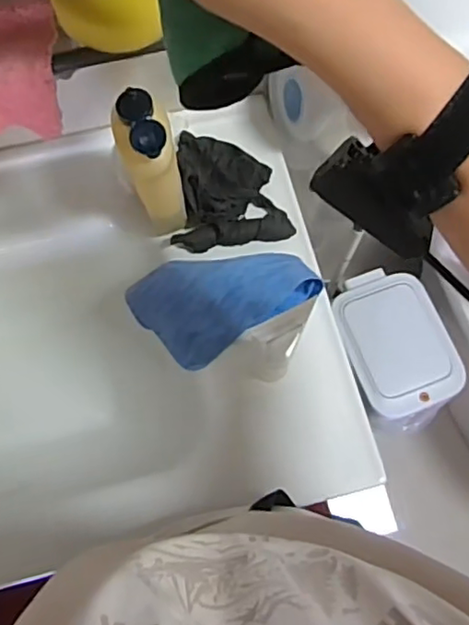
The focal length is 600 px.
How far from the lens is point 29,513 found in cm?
80.4

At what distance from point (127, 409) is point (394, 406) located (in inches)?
22.61

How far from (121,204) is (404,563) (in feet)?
1.70

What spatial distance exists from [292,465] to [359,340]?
58.0 centimetres

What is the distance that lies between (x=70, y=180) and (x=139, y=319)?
0.19 m

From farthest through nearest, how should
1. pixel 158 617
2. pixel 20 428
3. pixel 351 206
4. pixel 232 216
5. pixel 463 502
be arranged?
pixel 463 502 → pixel 20 428 → pixel 232 216 → pixel 351 206 → pixel 158 617

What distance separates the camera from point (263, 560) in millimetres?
313

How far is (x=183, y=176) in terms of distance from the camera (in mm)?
668

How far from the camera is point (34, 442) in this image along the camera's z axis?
0.81 metres

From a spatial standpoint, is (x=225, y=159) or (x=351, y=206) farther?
(x=225, y=159)

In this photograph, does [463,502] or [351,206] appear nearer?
[351,206]

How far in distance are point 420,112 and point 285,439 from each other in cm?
44.7

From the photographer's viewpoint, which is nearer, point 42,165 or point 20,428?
point 42,165

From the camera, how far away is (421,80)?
252 mm

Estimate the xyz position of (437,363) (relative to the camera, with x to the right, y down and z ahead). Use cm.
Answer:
(38.1, 9.6, 114.5)

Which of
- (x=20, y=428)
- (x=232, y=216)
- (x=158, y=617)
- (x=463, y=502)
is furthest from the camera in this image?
(x=463, y=502)

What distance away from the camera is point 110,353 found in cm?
79.4

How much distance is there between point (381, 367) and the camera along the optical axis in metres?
1.16

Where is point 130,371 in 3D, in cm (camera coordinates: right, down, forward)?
(-13.8, 7.8, 79.6)

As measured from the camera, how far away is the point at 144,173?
22.23 inches

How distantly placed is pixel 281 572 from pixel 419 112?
0.748ft

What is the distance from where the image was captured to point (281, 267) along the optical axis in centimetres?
63.9

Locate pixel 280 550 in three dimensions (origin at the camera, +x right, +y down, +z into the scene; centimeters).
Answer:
(2.5, 13.0, 33.2)
